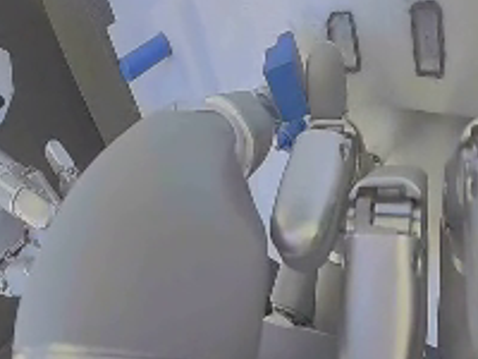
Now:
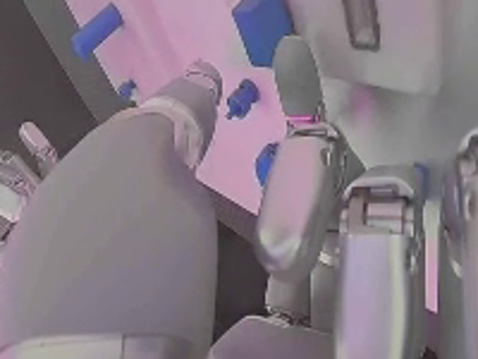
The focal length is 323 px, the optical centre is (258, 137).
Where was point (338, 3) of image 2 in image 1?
[407, 32]
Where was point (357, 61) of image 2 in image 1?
[420, 88]
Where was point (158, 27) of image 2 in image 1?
[209, 61]
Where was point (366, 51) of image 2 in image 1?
[430, 78]
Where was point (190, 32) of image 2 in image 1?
[243, 66]
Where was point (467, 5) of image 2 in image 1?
out of view
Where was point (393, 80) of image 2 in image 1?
[453, 106]
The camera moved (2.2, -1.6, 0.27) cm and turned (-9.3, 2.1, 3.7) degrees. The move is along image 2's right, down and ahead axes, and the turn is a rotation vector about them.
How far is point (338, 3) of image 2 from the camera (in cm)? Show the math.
Match in image 1: (407, 32)
Lens distortion: too large to triangulate
Depth by eye ≈ 10.4 cm
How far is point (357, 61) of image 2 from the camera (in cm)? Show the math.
Match in image 1: (420, 88)
Lens distortion: too large to triangulate
Depth by eye ≈ 11.4 cm
